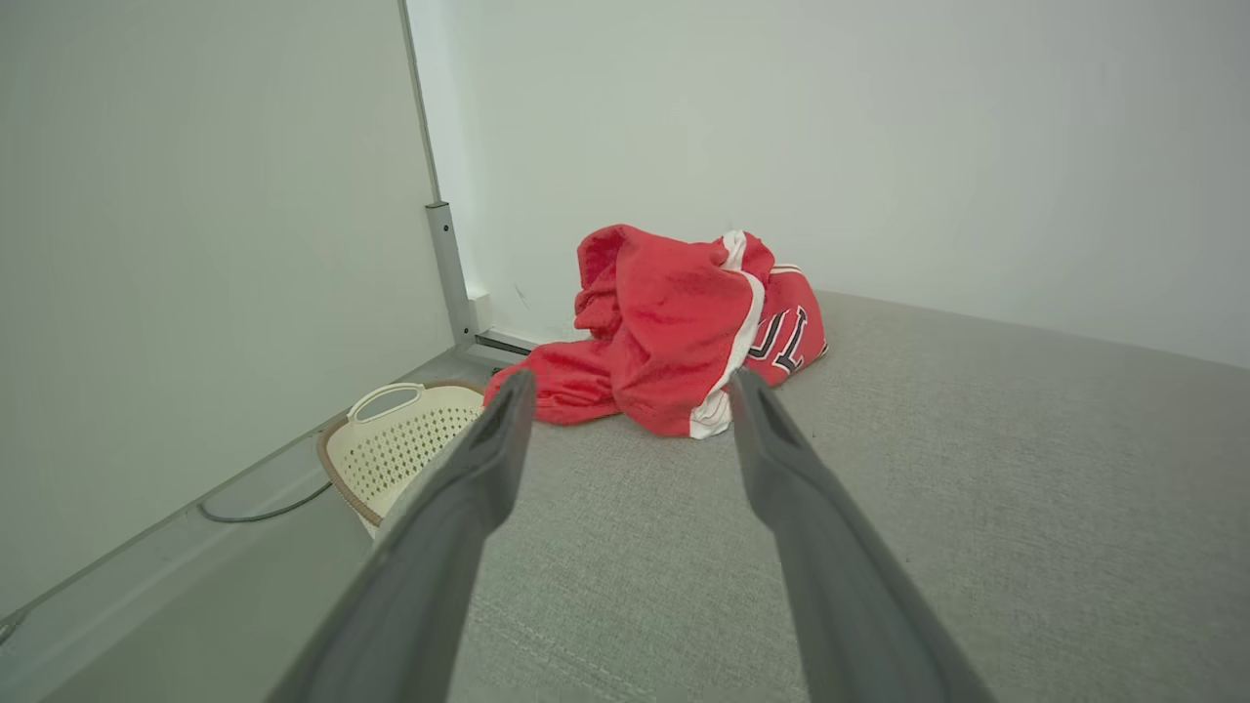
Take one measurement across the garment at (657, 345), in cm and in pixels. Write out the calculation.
True size ≈ 14.4 cm
Edge pixels: (652, 434), (665, 237)
Size in pixels = √((665 - 652)² + (434 - 237)²) = 197 px
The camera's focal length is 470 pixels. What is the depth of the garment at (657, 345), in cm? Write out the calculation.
Distance = focal length · true size / size in pixels = 470 · 14.4 / 197 = 34.4 cm
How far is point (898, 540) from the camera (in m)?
0.245
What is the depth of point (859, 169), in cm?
62.5
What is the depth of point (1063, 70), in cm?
48.8
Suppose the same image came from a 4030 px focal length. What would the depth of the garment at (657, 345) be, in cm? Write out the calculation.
Distance = focal length · true size / size in pixels = 4030 · 14.4 / 197 = 294.6 cm
